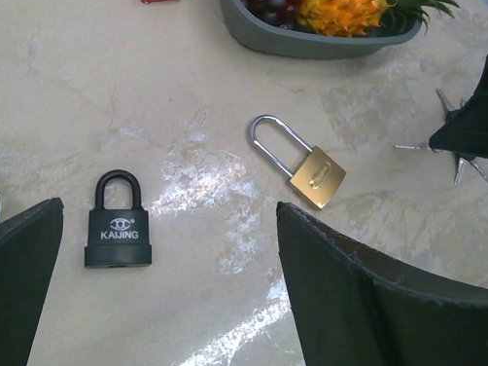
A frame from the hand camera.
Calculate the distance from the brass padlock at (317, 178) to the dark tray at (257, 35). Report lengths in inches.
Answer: 6.6 inches
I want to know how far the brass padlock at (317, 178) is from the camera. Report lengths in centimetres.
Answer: 40.2 centimetres
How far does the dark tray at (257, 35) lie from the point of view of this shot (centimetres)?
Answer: 41.5 centimetres
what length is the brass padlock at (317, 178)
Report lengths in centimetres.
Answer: 11.4 centimetres
